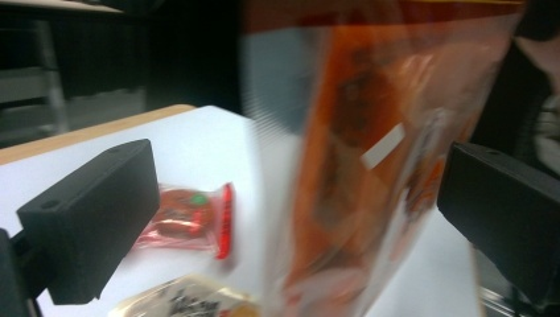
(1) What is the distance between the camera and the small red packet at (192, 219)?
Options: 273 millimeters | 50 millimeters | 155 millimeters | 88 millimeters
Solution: 273 millimeters
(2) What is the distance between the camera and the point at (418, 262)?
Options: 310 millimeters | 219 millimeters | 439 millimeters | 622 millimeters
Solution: 310 millimeters
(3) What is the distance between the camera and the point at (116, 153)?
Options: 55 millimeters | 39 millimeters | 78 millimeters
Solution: 78 millimeters
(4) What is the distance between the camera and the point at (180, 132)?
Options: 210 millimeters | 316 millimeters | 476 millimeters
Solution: 476 millimeters
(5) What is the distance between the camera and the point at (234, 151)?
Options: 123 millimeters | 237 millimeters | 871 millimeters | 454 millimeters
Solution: 454 millimeters
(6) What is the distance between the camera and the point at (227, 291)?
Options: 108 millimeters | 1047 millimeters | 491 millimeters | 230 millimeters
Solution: 230 millimeters
